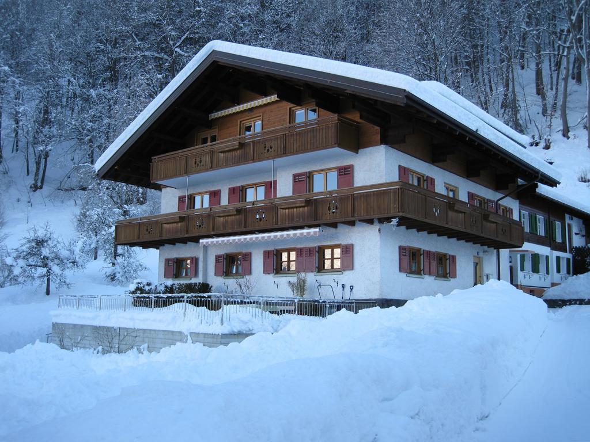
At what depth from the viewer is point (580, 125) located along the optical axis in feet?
168

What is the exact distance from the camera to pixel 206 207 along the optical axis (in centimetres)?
2439

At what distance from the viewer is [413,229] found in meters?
21.5

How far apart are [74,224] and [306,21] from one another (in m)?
29.4

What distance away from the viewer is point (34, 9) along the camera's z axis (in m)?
62.2

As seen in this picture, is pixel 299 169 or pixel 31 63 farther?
pixel 31 63

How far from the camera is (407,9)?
45.2 m

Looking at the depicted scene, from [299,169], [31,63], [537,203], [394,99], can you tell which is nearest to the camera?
[394,99]

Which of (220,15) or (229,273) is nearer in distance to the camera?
(229,273)

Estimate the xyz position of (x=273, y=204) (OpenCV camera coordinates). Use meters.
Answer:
(-0.80, -0.65, 21.39)

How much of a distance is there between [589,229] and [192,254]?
28.8 m

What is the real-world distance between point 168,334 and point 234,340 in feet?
9.36

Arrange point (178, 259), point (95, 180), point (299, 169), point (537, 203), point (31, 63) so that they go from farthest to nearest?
point (31, 63), point (95, 180), point (537, 203), point (178, 259), point (299, 169)

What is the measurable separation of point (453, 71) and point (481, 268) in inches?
1292

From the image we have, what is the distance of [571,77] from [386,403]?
6242cm

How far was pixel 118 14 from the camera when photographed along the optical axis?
172 ft

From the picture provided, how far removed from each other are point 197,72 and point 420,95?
10.4m

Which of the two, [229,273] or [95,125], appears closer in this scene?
[229,273]

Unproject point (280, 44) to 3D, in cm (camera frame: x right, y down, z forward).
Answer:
(-135, -1625, 5178)

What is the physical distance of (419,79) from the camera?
46312 mm

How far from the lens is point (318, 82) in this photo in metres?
19.7

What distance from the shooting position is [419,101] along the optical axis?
709 inches

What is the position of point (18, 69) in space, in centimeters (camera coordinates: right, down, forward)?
(-2741, -1501, 5584)
